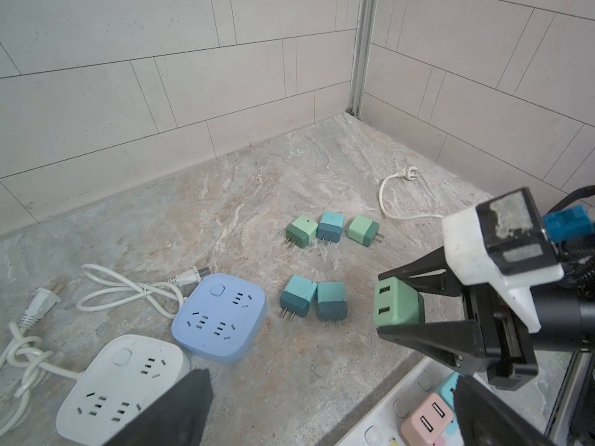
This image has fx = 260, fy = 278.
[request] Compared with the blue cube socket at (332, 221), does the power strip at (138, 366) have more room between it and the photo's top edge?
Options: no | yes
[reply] yes
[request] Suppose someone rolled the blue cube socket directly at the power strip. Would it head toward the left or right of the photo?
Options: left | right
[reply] left
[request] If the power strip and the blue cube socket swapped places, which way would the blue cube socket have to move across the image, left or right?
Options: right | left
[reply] left
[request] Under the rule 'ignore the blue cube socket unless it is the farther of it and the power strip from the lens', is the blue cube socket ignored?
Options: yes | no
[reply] no
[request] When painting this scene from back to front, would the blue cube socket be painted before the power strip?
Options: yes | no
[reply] yes
